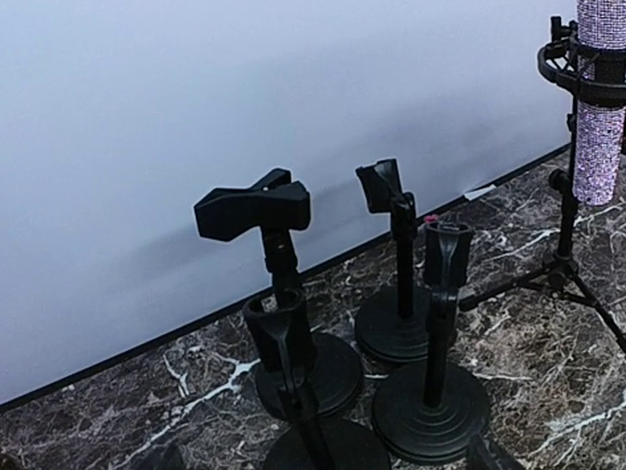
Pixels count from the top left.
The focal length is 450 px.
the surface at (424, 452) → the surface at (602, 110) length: 12.1 in
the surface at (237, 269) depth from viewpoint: 22.0 in
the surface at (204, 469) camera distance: 14.8 in
